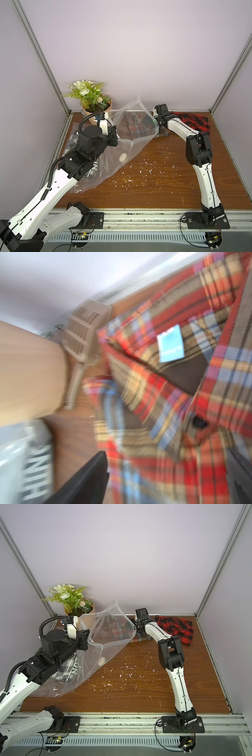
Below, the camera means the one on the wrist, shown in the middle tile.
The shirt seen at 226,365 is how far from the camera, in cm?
9.4 cm
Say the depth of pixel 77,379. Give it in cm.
29.9 cm
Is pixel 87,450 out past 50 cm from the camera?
No
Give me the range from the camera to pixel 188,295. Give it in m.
0.127 m
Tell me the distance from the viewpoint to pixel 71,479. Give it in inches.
3.3 in
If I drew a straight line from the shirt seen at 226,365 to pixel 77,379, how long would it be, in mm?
264 mm
